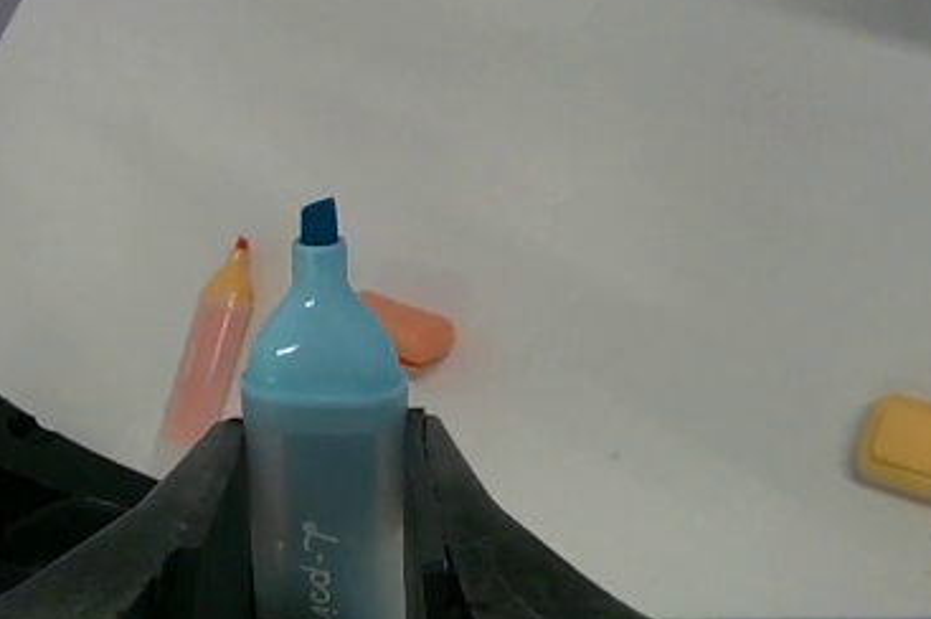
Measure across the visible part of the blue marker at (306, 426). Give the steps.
Real size: about 2.2 cm
Edges: (246, 426), (404, 427)
Size in the image = sqrt((404 - 246)^2 + (427 - 426)^2) = 158 px
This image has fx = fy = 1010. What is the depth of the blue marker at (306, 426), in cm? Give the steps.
Distance from the camera = focal length * real size / size in the image = 1010 * 2.2 / 158 = 14.1 cm
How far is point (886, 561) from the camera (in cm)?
26.0
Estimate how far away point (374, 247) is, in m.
0.382
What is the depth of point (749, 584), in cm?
27.6
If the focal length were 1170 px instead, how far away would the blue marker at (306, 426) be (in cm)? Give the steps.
Distance from the camera = focal length * real size / size in the image = 1170 * 2.2 / 158 = 16.3 cm
